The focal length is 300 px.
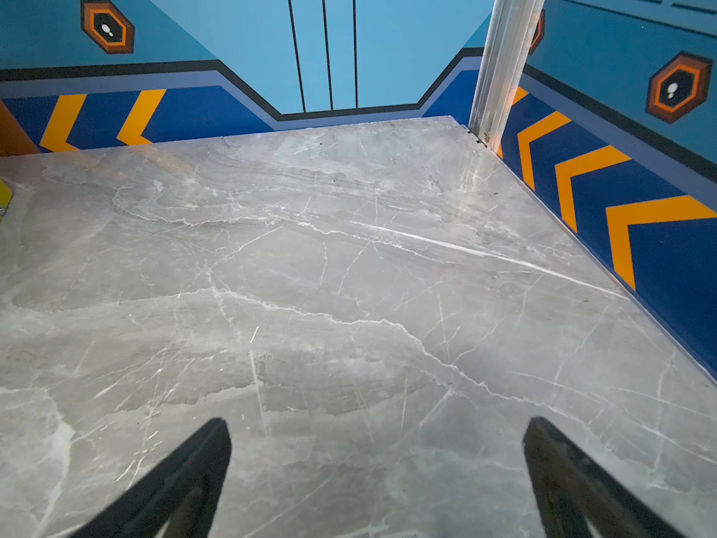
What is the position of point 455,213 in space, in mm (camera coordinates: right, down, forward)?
(95, -51, 289)

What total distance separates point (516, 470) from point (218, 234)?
10.66 inches

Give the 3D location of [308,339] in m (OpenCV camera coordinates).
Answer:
(-0.033, 0.044, 0.206)

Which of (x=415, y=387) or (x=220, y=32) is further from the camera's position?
(x=220, y=32)

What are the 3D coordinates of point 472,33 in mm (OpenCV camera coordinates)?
(152, -291, 383)

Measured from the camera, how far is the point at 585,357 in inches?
7.51

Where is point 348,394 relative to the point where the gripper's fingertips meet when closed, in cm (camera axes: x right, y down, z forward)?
(-1.0, 2.1, 8.6)

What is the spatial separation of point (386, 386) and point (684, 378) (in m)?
0.188

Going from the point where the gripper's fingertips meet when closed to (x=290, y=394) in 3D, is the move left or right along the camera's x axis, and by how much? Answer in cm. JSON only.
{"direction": "left", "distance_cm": 4.4}

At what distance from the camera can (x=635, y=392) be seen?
0.175 metres

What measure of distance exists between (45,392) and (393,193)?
0.289 m

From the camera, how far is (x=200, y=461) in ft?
0.277

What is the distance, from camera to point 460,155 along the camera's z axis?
0.361 meters

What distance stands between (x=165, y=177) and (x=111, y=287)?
0.146 meters

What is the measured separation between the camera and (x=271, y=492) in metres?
0.153

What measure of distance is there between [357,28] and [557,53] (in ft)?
0.768

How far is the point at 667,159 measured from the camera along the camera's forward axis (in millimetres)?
236

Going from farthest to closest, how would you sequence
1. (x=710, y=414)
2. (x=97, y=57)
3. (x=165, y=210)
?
(x=97, y=57), (x=165, y=210), (x=710, y=414)

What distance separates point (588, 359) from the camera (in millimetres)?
190

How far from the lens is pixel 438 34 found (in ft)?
1.235

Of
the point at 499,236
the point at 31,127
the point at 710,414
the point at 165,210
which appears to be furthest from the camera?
the point at 31,127

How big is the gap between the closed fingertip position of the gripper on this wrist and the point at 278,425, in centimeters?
9.6

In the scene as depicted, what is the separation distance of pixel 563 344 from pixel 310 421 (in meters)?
0.169

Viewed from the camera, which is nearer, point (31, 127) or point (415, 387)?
point (415, 387)

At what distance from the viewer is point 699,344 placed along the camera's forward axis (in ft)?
0.769

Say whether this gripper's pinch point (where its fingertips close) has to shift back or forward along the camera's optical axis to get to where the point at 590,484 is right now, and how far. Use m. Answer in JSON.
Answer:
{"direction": "back", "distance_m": 0.031}

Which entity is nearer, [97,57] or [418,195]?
[418,195]
